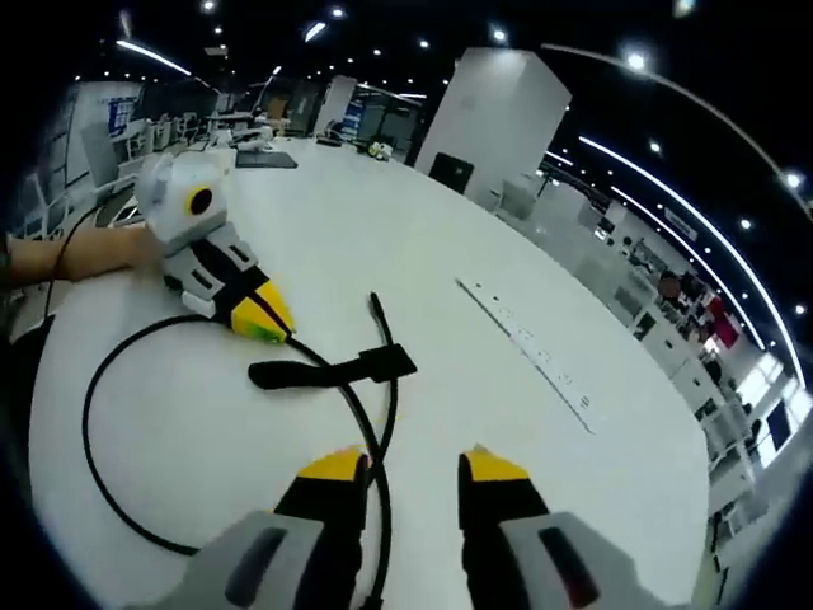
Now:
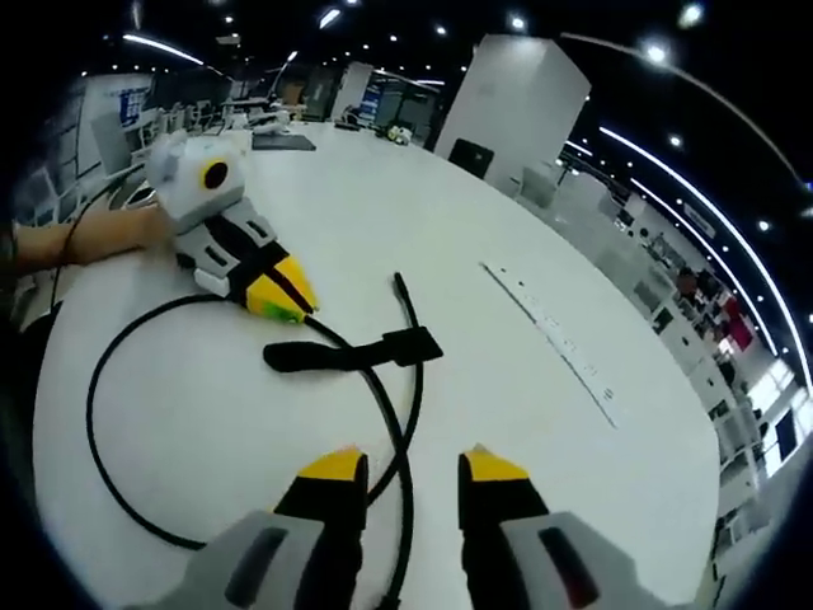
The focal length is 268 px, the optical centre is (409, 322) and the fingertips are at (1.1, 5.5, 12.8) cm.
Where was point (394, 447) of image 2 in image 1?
[372, 458]
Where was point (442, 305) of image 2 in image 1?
[418, 322]
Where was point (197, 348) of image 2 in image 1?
[186, 367]
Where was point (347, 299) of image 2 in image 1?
[327, 318]
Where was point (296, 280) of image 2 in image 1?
[276, 304]
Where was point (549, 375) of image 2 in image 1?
[524, 386]
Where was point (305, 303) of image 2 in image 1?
[284, 326]
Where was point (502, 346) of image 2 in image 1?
[476, 359]
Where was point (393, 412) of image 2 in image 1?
[369, 425]
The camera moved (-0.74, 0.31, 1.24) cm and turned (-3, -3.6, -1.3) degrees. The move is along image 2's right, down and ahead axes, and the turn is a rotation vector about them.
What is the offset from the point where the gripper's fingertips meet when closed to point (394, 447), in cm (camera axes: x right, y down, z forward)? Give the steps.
In image 1: (372, 458)
Lens distortion: small
Without the rotation = (372, 458) rotated by (3, 3.6, 1.3) degrees = (387, 439)
Parallax in y = 439 - 447 = -8 px, too small to triangulate
Estimated depth ≈ 15.9 cm
Right of the camera ≈ -0.9 cm
Down from the camera ≈ 8.0 cm
From the fingertips = (right, down, depth) - fingertips = (-0.9, 8.0, 15.9) - (1.1, 5.5, 12.8) = (-2.0, 2.5, 3.1) cm
Between the fingers? no
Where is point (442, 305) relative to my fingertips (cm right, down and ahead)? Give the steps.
In image 1: (418, 322)
Lens distortion: small
Without the rotation = (418, 322) rotated by (3, 3.6, 1.3) degrees = (435, 308)
Parallax in x = 435 - 442 = -7 px, too small to triangulate
Estimated depth ≈ 28.0 cm
Right of the camera = (x - centre x) × depth / focal length = (442 - 409) × 28.0 / 268 = 3.4 cm
Down from the camera = (y - centre y) × depth / focal length = (305 - 322) × 28.0 / 268 = -1.8 cm
From the fingertips = (right, down, depth) - fingertips = (3.4, -1.8, 28.0) - (1.1, 5.5, 12.8) = (2.3, -7.3, 15.2) cm
Between the fingers? no
